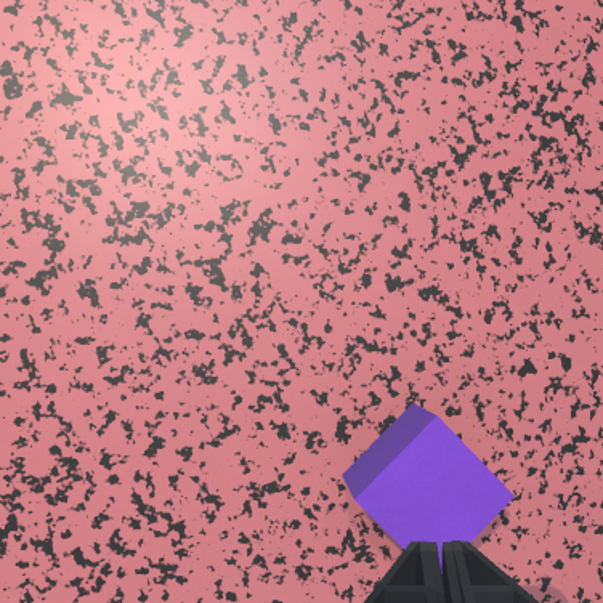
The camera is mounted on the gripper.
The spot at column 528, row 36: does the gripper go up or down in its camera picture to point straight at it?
up
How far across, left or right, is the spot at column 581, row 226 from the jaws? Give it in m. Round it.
right: 0.05
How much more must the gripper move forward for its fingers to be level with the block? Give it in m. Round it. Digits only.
0.04
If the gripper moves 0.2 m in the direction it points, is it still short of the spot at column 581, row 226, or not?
No.
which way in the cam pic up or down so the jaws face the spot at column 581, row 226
up
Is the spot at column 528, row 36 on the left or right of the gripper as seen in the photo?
right
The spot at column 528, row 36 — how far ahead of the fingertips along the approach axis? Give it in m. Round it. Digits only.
0.11
